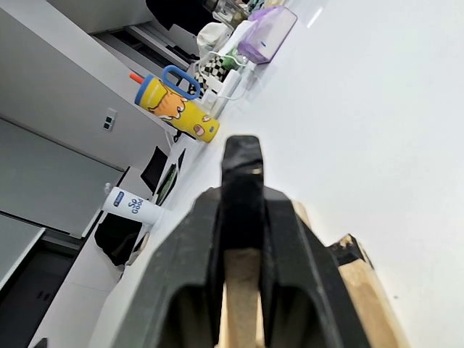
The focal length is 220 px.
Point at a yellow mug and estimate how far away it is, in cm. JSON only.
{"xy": [155, 97], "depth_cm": 53.0}
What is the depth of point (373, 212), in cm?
12.6
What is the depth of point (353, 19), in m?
0.24
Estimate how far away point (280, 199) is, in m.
0.08
